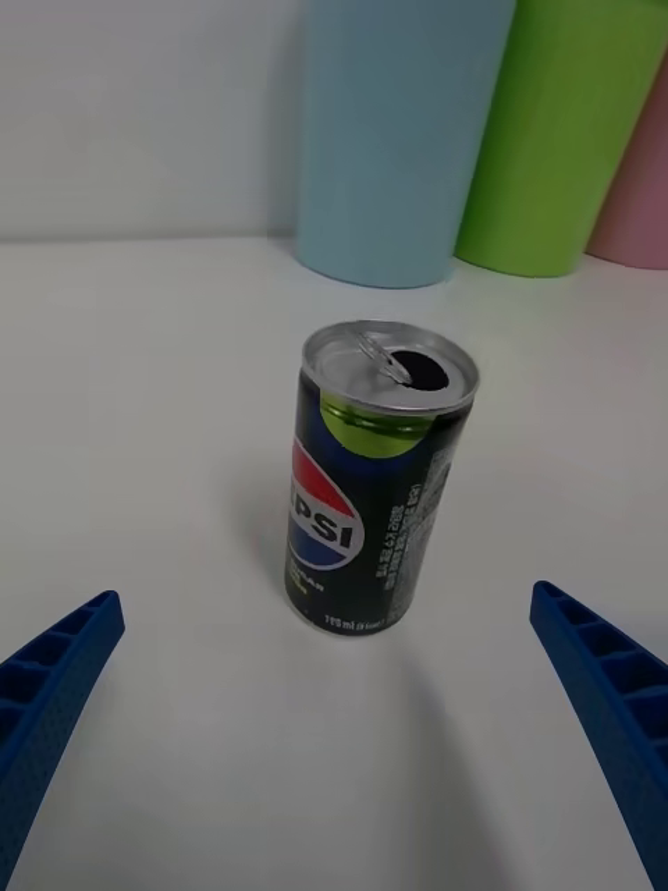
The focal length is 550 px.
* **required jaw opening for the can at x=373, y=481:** 50 millimetres
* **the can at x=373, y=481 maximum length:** 110 millimetres
